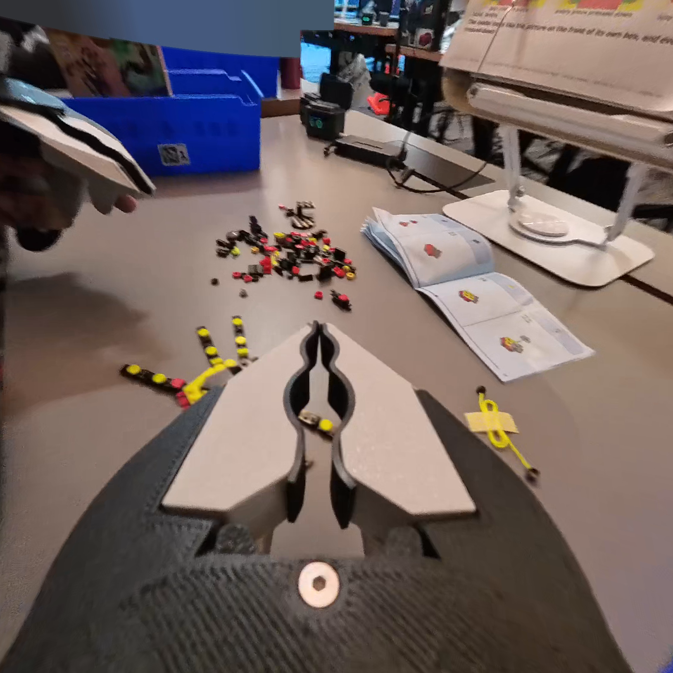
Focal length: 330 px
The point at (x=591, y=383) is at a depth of 280 mm.
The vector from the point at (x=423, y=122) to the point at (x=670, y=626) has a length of 2779 mm.
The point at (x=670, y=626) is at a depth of 166 mm.
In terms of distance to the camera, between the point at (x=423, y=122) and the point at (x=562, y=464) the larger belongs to the point at (x=423, y=122).
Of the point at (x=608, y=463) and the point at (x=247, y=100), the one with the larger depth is the point at (x=247, y=100).
